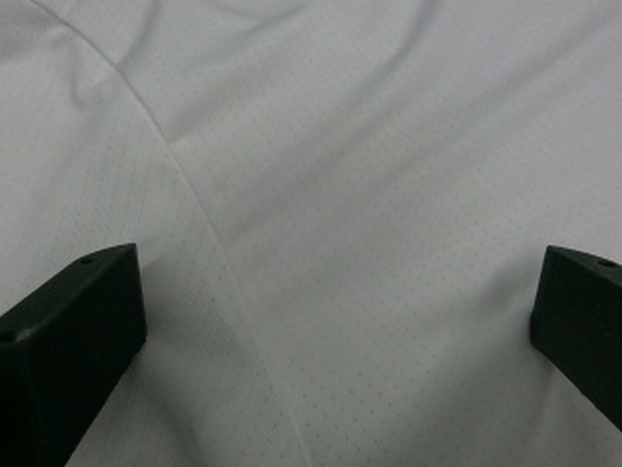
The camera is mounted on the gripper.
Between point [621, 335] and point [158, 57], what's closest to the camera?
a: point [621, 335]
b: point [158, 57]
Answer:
a
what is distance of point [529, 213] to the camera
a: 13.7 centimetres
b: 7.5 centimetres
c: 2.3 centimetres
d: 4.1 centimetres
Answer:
a
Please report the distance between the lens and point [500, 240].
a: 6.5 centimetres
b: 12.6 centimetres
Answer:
b
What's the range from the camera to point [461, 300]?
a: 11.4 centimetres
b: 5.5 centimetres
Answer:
a
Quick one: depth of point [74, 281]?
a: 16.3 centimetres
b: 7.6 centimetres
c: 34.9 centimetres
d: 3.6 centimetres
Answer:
b
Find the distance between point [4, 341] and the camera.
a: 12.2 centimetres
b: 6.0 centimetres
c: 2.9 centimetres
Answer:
b
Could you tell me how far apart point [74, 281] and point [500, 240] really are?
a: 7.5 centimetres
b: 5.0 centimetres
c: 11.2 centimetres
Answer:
c
